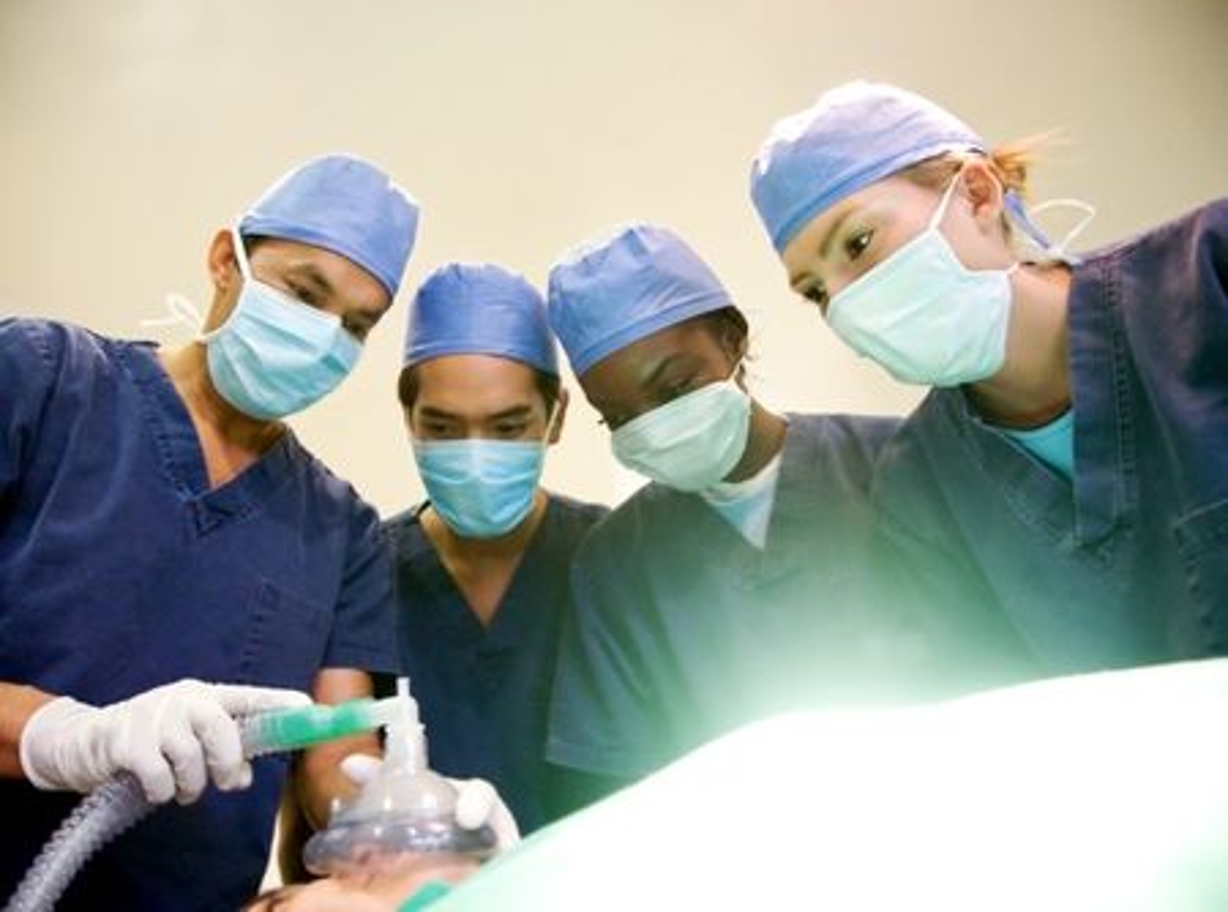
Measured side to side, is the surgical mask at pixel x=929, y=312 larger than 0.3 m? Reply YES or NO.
NO
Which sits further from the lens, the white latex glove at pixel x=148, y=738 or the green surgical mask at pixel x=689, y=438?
green surgical mask
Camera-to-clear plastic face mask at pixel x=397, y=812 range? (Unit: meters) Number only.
0.99
